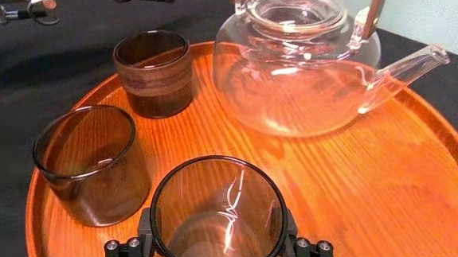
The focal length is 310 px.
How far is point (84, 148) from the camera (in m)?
0.249
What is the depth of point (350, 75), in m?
0.233
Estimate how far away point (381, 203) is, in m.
0.217
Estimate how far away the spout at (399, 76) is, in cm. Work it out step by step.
Real size ≈ 1.9 cm
Endpoints: (392, 64), (405, 86)
Size in the image = √((405 − 392)² + (86 − 64)²) = 26 px
Distance = focal length × real size ÷ size in the image = 310 × 1.9 ÷ 26 = 22.7 cm
